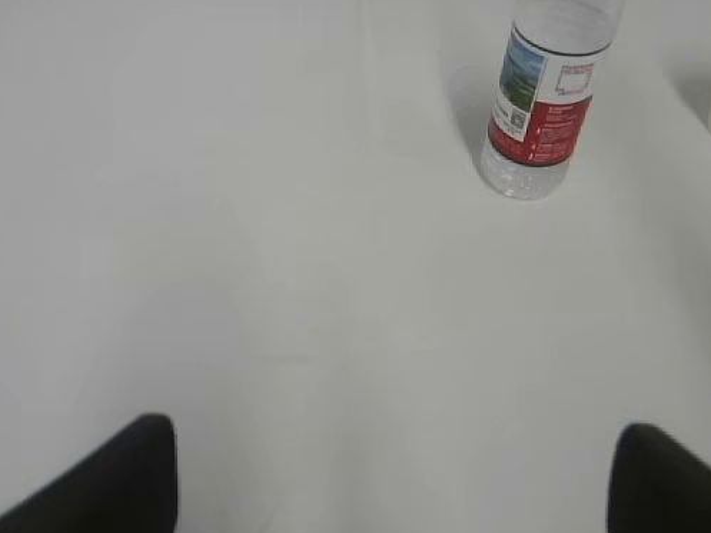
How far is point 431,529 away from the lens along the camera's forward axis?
1.089 feet

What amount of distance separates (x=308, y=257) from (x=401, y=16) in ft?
1.012

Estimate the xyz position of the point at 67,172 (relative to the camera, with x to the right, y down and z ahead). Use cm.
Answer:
(-19.2, -6.3, 48.4)

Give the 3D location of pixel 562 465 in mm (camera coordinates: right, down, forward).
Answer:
(105, 101, 354)

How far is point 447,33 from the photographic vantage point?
62.8cm

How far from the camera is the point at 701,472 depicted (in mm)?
97

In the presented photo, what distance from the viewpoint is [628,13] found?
660mm

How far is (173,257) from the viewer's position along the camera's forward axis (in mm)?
437

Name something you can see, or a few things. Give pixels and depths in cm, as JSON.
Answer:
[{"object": "bottle", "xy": [547, 90], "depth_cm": 39.8}]

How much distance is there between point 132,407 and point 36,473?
0.168ft

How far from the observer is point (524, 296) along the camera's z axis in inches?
16.81

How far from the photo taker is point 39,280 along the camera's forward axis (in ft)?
1.381

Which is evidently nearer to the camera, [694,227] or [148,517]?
[148,517]

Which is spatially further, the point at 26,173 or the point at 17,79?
the point at 17,79

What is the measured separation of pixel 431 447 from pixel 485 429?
3.1cm

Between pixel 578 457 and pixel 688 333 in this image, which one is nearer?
pixel 578 457

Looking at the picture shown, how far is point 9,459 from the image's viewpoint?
0.348m

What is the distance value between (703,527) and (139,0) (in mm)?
653
